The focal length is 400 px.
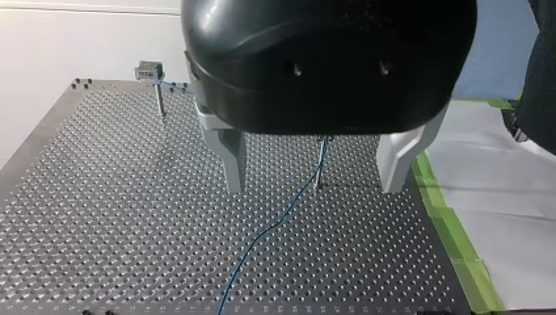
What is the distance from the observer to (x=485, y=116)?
1047 mm

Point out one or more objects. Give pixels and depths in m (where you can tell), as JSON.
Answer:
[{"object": "clip", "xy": [150, 71], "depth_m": 0.802}, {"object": "thin blue cable", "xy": [270, 227]}, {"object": "slim post", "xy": [320, 163], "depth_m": 0.665}]

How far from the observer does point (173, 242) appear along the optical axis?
0.63 metres

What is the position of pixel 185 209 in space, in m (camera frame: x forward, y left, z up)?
(0.690, 0.168, -0.068)

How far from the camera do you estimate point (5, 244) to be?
0.61 meters

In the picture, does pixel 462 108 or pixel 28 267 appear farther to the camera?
pixel 462 108

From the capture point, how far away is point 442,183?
797 millimetres

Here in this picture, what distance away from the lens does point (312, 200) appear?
2.391ft

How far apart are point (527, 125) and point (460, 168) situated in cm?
29.3

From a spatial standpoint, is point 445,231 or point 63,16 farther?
point 63,16

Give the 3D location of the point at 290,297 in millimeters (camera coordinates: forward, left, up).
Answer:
(568, -11, -181)

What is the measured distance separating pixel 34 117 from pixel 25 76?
0.18m

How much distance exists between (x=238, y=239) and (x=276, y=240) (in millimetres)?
62

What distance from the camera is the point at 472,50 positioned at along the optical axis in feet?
4.07

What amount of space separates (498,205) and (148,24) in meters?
1.22

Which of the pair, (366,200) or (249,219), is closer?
(249,219)

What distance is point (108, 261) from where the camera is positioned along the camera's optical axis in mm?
596

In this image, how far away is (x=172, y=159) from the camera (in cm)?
79.7
